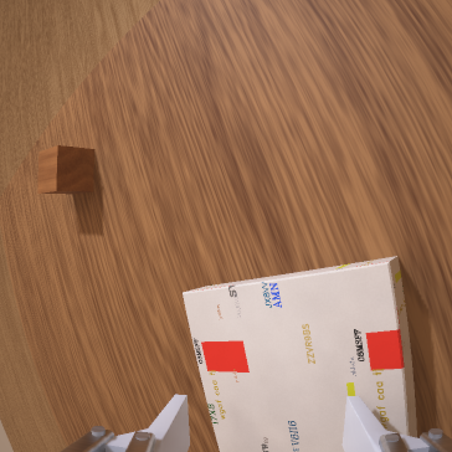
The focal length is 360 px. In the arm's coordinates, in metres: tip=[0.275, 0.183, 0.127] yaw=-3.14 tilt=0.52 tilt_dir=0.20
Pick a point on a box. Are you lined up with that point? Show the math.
Box: pixel (302, 376)
Spot straight below the gripper: (295, 396)
Error right in the image ~ 0.003 m
Error up in the image ~ 0.011 m
Image right, in the arm's axes = (cos(yaw), sin(yaw)) = (cos(-3.14), sin(-3.14)) = (-1.000, -0.002)
Image up, in the arm's axes = (-sin(yaw), cos(yaw)) = (0.002, -1.000)
Move = error right * image right + error up * image up = 0.003 * (-1.000, -0.002) + 0.011 * (0.002, -1.000) = (-0.003, -0.011) m
Goal = tip + move = (0.275, 0.183) + (-0.003, -0.011) = (0.272, 0.172) m
Distance to move = sqrt((-0.003)**2 + (-0.011)**2) = 0.011 m
Lined up (within 0.02 m)? 0.011 < 0.02, so yes
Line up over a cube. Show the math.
Cube: pixel (66, 170)
Spot straight below the gripper: (295, 396)
Error right in the image ~ -0.185 m
Error up in the image ~ 0.119 m
Image right, in the arm's axes = (cos(yaw), sin(yaw)) = (cos(-3.14), sin(-3.14)) = (-1.000, -0.002)
Image up, in the arm's axes = (-sin(yaw), cos(yaw)) = (0.002, -1.000)
Move = error right * image right + error up * image up = -0.185 * (-1.000, -0.002) + 0.119 * (0.002, -1.000) = (0.185, -0.119) m
Goal = tip + move = (0.275, 0.183) + (0.185, -0.119) = (0.460, 0.064) m
Distance to move = sqrt(0.185**2 + (-0.119)**2) = 0.220 m
Lined up before moving (within 0.02 m)? 0.220 >= 0.02, so no
